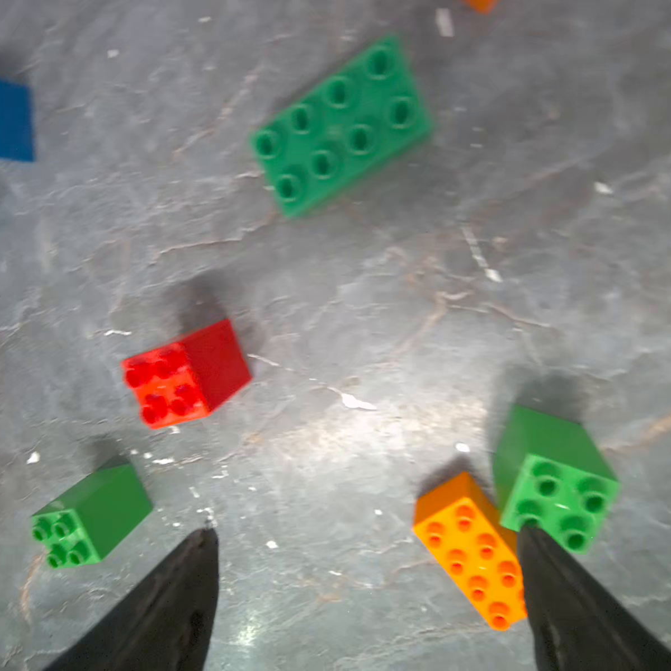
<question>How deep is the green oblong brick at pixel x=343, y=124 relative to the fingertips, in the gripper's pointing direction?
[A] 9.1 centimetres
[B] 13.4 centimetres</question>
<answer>A</answer>
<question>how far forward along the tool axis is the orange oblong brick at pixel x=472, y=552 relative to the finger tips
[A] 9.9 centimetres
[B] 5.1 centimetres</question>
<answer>B</answer>
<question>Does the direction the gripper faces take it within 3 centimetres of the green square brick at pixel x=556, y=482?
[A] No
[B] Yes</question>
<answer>A</answer>
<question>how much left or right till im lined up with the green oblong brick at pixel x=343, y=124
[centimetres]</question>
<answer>1.1 centimetres left</answer>
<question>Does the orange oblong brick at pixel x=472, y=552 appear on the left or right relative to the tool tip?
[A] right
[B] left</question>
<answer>A</answer>
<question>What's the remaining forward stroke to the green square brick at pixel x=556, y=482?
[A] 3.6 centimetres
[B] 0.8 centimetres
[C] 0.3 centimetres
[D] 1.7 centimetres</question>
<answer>A</answer>
